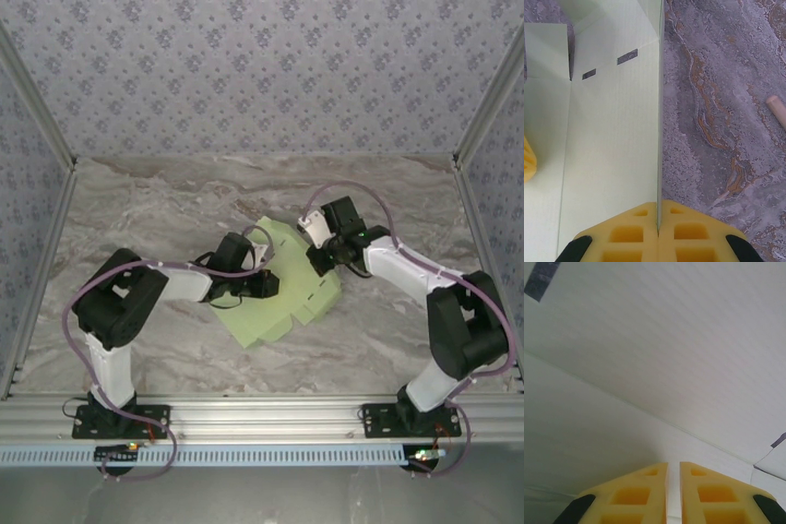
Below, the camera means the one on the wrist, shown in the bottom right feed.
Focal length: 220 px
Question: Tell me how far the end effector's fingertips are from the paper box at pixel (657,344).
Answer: about 55 mm

